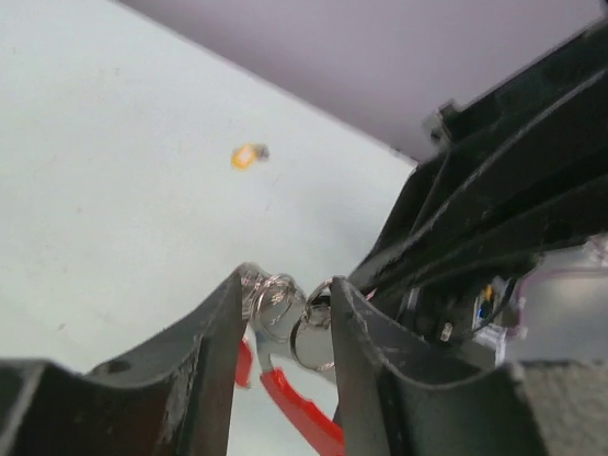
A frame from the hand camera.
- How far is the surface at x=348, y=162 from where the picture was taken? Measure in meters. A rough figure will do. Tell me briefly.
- In this image, the depth of the surface at x=348, y=162 is roughly 0.67 m.
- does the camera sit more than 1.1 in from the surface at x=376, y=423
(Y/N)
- Y
